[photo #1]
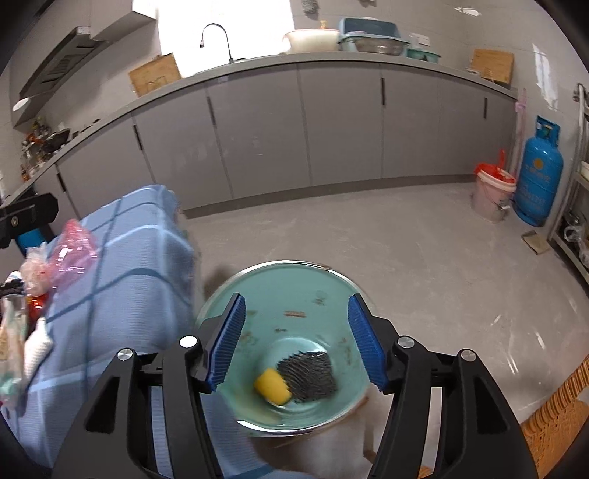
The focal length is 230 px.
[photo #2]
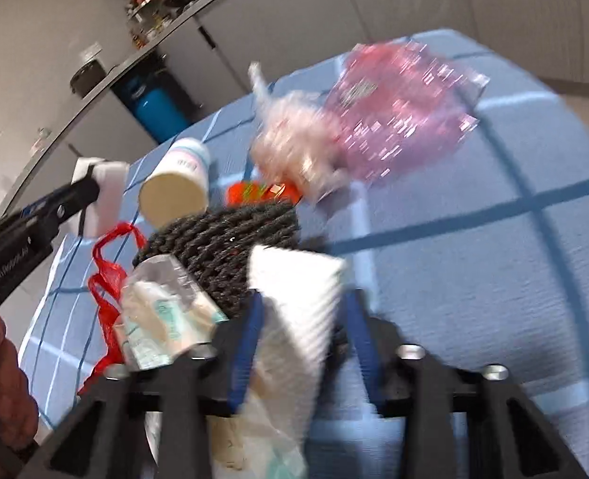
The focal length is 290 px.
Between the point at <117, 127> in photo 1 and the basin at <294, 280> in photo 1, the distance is 1251 millimeters.
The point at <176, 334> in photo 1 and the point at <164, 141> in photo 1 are 1099 millimeters apart.
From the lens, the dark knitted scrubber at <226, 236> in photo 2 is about 143 millimeters away.
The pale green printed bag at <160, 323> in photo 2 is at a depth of 106 millimeters.
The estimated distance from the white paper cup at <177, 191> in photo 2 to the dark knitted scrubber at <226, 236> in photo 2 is 125 millimeters.
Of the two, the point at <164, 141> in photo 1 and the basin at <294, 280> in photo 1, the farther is the point at <164, 141> in photo 1.
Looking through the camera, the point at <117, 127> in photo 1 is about 809 millimeters away.
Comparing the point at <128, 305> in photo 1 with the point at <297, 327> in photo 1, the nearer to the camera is the point at <128, 305> in photo 1.
